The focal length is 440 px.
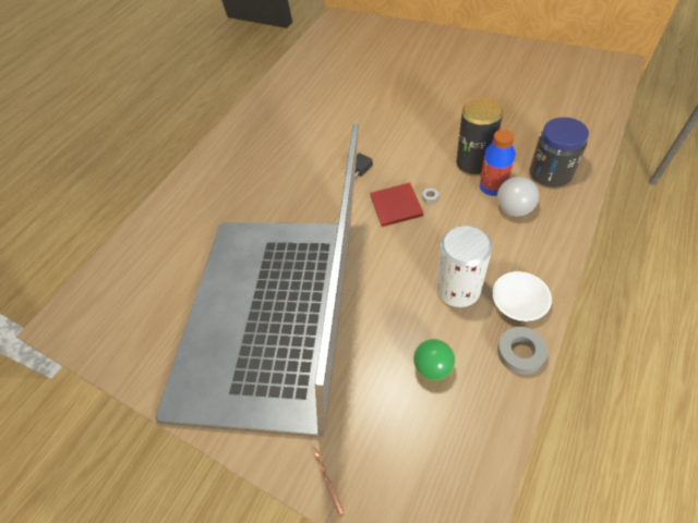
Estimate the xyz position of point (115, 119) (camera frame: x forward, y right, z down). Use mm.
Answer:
(2452, -1291, -785)

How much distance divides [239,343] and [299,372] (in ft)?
0.347

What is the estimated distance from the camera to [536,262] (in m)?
0.699

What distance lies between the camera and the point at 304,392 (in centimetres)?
61.1

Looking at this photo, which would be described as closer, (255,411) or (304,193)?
(255,411)

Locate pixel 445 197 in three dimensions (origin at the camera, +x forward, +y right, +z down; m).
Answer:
(0.792, 0.172, -0.114)

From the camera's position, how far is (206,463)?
4.553 feet

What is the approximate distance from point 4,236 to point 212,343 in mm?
1957

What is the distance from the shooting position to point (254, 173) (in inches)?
34.71

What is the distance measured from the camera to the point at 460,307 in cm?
67.0

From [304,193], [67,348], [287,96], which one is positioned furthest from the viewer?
[287,96]

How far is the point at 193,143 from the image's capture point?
2261 millimetres

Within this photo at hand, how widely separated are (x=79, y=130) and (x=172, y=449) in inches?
74.77

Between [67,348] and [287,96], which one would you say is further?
[287,96]

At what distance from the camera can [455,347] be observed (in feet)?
2.088

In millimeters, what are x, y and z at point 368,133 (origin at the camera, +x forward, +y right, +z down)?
(910, 39, -262)

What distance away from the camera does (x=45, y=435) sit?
1498mm

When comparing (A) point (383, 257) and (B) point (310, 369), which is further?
(A) point (383, 257)

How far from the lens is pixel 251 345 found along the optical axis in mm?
661

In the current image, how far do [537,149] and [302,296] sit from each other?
0.462 meters

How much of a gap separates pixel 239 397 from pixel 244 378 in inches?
1.05

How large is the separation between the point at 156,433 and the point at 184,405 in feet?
3.272

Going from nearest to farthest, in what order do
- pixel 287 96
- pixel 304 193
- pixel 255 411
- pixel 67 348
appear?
pixel 255 411
pixel 67 348
pixel 304 193
pixel 287 96
